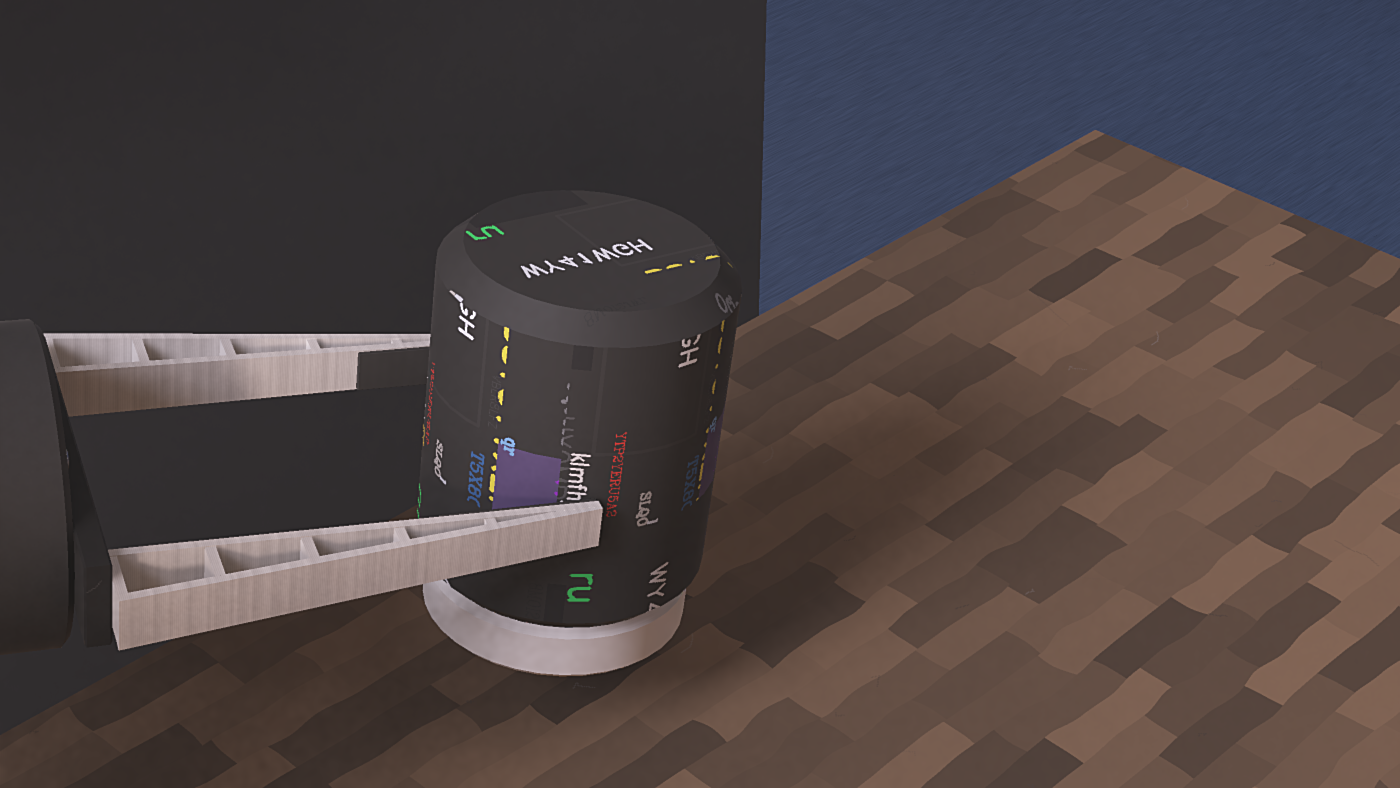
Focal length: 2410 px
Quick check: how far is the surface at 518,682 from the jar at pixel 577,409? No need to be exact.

118 millimetres

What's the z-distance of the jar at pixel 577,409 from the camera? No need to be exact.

554 millimetres

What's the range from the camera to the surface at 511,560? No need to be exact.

557 millimetres

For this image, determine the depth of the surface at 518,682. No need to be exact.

644 millimetres

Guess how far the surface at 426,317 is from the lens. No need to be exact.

947 millimetres

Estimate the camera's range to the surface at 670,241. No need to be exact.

582 millimetres

